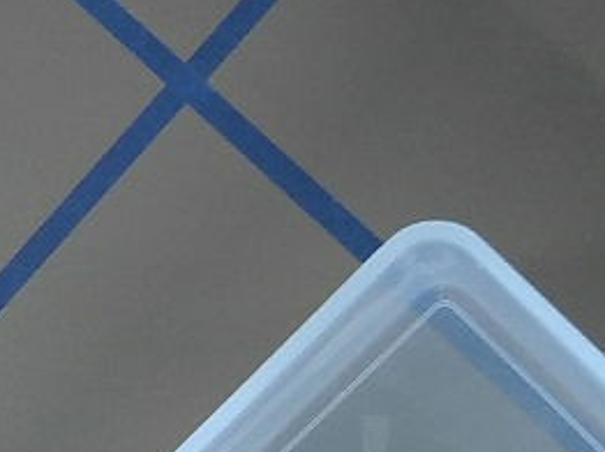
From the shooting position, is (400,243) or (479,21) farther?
(479,21)

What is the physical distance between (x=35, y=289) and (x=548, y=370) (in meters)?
0.175

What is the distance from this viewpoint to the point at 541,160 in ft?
1.155

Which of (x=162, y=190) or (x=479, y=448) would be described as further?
(x=162, y=190)

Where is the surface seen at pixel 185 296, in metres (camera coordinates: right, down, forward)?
(-0.040, 0.024, 0.367)

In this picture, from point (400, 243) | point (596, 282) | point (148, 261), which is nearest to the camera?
point (400, 243)

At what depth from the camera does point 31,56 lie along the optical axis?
381 millimetres

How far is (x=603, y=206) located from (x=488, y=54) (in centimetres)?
6.0

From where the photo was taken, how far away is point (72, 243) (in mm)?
374

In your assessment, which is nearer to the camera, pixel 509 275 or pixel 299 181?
pixel 509 275

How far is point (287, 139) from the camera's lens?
1.197 ft

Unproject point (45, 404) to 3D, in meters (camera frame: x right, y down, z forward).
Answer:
(-0.091, 0.063, 0.372)

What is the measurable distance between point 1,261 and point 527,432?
0.188m

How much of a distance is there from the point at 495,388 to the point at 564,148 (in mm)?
79

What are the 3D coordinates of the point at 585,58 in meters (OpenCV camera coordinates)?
(0.088, -0.053, 0.352)

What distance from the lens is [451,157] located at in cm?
35.6

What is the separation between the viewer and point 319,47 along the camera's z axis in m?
0.365

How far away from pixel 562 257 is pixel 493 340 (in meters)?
0.034

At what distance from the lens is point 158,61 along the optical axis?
1.225 ft

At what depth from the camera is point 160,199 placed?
37.1 centimetres

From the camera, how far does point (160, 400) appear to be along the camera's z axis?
366mm

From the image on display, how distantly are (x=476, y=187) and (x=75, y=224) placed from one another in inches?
5.43

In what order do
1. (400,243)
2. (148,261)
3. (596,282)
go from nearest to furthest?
(400,243), (596,282), (148,261)
